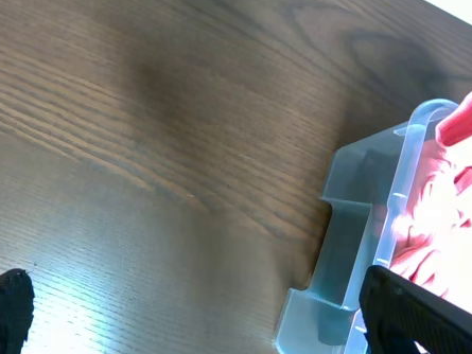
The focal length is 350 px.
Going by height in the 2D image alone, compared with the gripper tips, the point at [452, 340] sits lower.
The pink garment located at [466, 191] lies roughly 25.9 centimetres from the fingertips.
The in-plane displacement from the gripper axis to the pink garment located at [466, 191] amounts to 20.6 centimetres right and 5.7 centimetres down.
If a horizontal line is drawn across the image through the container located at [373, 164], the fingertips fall below it.
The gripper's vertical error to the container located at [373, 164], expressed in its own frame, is 7.1 centimetres down.
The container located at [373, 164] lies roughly 29.0 centimetres from the fingertips.
